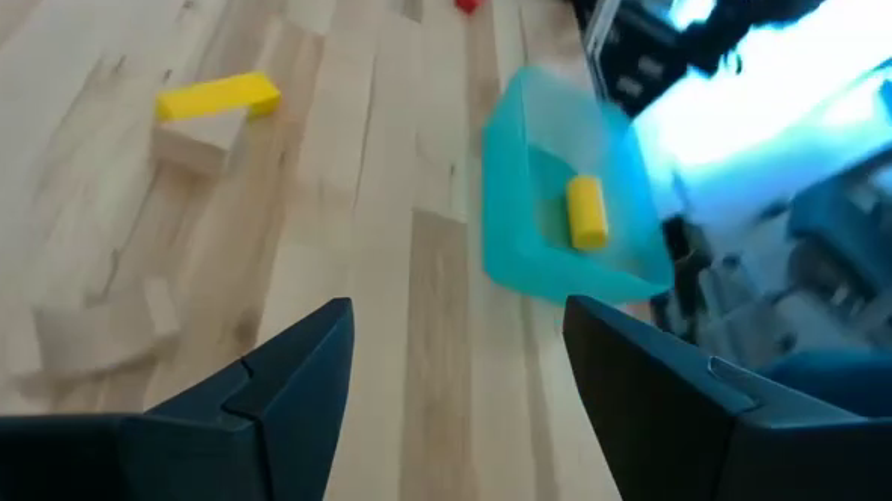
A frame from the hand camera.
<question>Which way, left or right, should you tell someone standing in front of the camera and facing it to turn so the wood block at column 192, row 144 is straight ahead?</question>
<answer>Right.</answer>
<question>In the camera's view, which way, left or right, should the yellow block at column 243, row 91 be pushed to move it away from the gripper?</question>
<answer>Left.</answer>
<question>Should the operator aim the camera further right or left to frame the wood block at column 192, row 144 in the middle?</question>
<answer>Left.</answer>
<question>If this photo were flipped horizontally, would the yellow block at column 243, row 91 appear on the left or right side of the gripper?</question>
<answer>Right.</answer>
